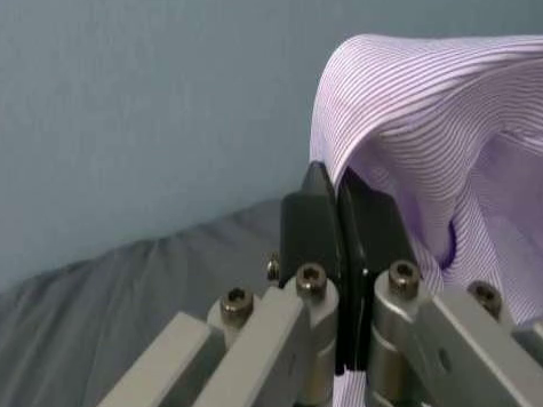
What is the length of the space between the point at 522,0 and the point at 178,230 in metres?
0.545

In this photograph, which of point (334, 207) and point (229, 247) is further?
point (229, 247)

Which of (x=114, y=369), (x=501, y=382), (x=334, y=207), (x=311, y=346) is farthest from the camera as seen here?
(x=114, y=369)

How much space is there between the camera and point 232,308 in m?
0.089

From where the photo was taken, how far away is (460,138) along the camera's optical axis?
0.415ft

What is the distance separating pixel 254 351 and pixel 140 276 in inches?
20.60

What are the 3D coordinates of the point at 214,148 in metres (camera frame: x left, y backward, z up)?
(0.081, -0.539, 0.060)

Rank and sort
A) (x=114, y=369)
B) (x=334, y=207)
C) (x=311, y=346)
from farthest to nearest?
1. (x=114, y=369)
2. (x=334, y=207)
3. (x=311, y=346)

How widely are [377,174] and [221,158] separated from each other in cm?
43.1

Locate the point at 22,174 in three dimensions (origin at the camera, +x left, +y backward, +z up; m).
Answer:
(0.353, -0.547, 0.031)

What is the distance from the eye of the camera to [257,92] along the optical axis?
0.496 metres

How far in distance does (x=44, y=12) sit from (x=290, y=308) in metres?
0.477

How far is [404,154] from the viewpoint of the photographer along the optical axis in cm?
12.6

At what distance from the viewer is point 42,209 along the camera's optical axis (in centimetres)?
58.1

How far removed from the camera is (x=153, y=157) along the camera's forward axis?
54.2 cm

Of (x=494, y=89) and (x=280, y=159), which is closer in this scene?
(x=494, y=89)

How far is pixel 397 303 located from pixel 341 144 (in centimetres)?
5.2

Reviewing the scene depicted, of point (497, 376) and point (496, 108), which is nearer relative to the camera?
point (497, 376)

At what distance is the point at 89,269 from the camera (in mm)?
611

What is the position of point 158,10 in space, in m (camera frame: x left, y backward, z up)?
(0.132, -0.438, 0.169)

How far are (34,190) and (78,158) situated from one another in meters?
0.084

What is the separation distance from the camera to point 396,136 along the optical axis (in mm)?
122

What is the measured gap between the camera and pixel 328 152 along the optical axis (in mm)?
135
